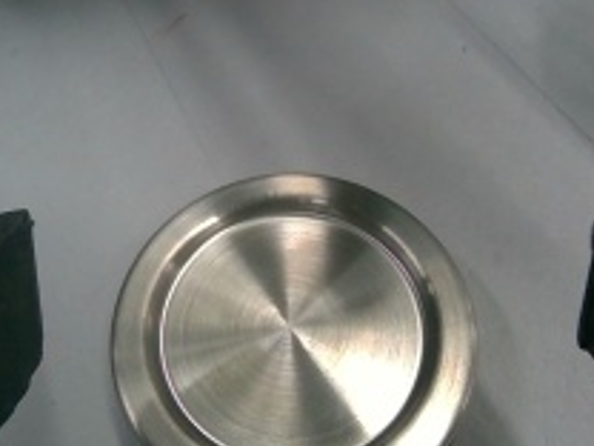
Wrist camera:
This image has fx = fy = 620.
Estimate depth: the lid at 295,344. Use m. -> 0.122 metres
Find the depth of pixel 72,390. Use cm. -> 13.7 centimetres
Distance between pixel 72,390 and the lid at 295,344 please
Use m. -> 0.054 metres
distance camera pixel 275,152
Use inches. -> 6.7 inches
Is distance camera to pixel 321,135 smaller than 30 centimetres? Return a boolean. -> True
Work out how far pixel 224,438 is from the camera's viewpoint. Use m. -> 0.113 metres
